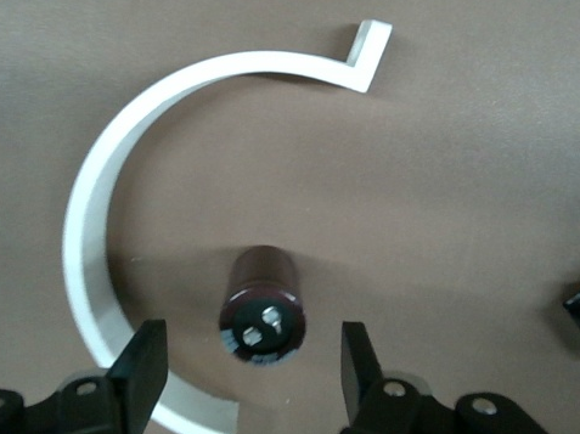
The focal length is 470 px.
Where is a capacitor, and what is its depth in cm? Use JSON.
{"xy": [264, 306], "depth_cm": 15.3}
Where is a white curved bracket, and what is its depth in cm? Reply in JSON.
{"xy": [97, 252], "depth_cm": 18.3}
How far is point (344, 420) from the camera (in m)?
0.21
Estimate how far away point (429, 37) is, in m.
0.18
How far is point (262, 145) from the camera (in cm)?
19.1
